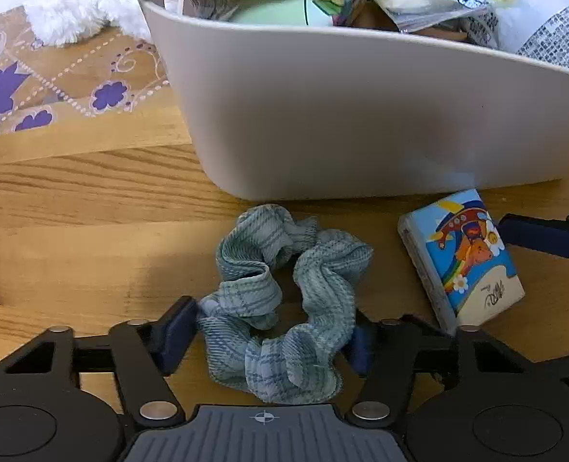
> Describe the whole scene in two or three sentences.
A crumpled grey-blue scrunchie lies on a wooden surface, with a black gripper at the bottom of the view. Behind it is a pale container holding assorted items, and to the right is a small blue and white box with a colourful cartoon picture. Part of a cloth with purple flowers and a white fluffy edge shows at the top left.
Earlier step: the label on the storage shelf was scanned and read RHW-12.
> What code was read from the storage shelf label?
RHW-12
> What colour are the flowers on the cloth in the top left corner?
Purple
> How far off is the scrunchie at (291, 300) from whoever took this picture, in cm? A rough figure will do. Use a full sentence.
The picture puts the scrunchie at (291, 300) at a depth of 12 centimeters.
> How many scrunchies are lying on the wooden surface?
One
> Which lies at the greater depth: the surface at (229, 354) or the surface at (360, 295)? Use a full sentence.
Of the surface at (229, 354) and the surface at (360, 295), the camera is farther from the surface at (360, 295).
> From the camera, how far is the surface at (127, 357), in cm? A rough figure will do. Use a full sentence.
The distance between the lens and the surface at (127, 357) is 7 centimeters.
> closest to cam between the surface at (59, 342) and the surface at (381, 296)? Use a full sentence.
Comparing the surface at (59, 342) with the surface at (381, 296), the nearer to the camera is the surface at (59, 342).
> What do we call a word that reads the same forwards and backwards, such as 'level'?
It is called a palindrome.
